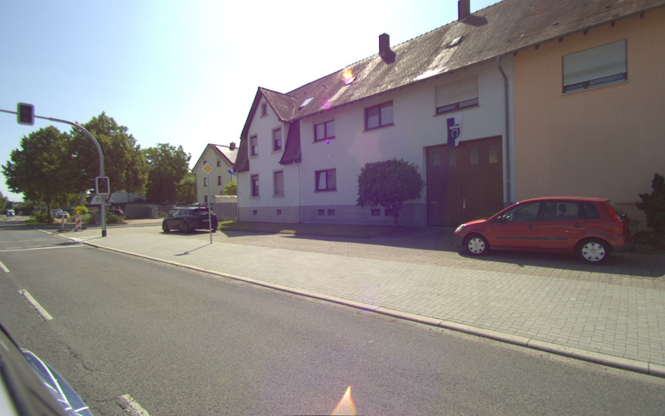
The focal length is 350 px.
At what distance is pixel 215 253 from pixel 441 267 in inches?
298

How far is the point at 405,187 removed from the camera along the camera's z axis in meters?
14.2

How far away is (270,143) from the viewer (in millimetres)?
25310

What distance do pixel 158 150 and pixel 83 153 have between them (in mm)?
29372

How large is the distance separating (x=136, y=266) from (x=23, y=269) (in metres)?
3.05

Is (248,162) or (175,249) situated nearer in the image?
(175,249)

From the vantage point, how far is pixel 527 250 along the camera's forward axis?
27.0ft

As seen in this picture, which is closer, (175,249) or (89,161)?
(175,249)

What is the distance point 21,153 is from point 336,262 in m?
48.0

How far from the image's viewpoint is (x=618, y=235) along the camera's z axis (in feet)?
23.3

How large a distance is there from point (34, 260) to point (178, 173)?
5728 centimetres

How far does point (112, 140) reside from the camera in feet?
133

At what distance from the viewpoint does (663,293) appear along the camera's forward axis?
5468 millimetres

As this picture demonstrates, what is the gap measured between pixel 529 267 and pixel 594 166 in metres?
6.78

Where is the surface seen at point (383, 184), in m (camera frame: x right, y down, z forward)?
(2.35, -0.88, 14.34)

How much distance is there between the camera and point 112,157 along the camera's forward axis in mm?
38987

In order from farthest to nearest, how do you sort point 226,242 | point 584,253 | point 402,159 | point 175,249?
point 402,159, point 226,242, point 175,249, point 584,253

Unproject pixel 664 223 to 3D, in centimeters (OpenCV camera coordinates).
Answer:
(862, 42, 883)

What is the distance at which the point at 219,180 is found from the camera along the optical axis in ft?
176

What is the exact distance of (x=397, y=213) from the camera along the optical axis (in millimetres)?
15568

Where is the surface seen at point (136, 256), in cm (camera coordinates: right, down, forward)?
(-656, 167, 1188)

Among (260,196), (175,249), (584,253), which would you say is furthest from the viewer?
(260,196)
